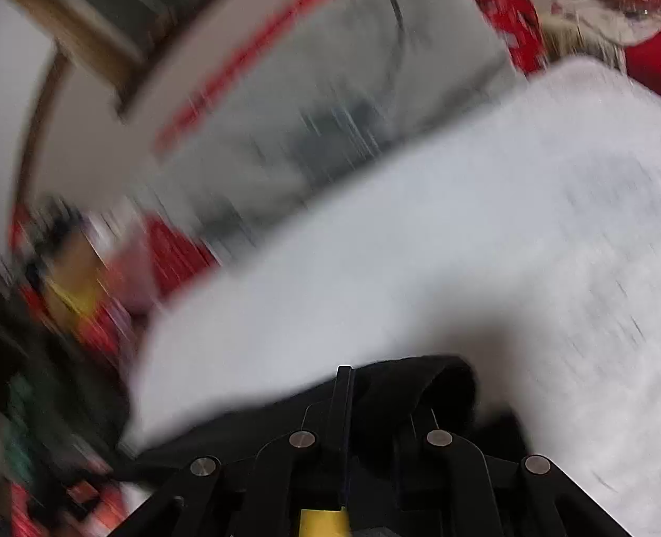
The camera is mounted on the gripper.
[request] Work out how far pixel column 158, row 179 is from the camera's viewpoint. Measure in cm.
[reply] That's 47.6 cm.
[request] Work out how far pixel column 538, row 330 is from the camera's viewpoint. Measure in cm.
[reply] That's 18.6 cm.
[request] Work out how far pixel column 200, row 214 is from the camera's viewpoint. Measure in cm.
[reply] That's 52.2 cm.
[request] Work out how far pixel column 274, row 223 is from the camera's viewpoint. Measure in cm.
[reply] That's 56.1 cm.
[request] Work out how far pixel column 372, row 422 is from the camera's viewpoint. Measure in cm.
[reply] That's 9.0 cm.
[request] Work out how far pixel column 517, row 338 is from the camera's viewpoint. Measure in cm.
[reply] That's 19.5 cm.
